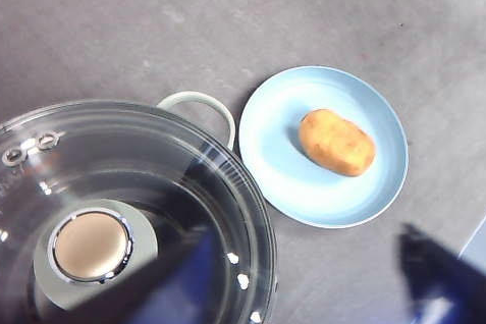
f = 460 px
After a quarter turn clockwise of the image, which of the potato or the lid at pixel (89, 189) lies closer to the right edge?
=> The potato.
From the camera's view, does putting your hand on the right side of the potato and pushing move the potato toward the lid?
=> Yes.
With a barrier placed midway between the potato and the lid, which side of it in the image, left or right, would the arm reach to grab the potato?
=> Right.
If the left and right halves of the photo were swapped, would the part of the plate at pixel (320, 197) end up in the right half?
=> No.
